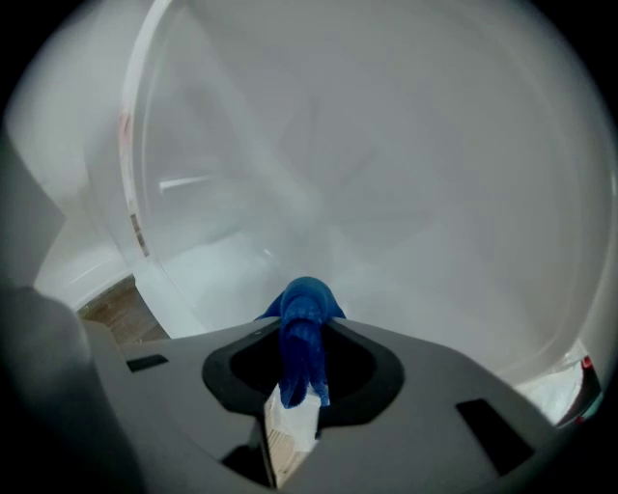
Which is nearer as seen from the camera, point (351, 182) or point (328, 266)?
point (351, 182)

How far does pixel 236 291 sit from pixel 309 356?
192mm

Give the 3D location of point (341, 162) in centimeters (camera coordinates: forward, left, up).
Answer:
(15.5, -3.8, 9.4)

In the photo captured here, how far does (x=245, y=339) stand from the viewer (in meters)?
0.07

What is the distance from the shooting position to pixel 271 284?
0.27 metres

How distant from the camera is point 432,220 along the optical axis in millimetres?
133

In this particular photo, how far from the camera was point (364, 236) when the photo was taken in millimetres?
186

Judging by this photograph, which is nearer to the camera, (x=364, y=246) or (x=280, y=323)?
(x=280, y=323)

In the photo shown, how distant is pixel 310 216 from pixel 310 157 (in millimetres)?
80

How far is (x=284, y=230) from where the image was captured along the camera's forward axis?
9.31 inches

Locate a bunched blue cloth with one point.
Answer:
(303, 332)

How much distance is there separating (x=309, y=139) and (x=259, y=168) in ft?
0.27

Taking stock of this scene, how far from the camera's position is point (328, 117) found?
133 millimetres

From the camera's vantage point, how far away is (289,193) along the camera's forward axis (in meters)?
0.21

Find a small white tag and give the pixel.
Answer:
(287, 439)

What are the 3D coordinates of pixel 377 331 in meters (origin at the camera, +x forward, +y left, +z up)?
(0.074, -0.040, -0.052)

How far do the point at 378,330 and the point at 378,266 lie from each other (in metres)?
0.13

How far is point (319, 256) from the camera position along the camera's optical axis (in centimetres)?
22.8

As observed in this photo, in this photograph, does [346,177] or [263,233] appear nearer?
[346,177]
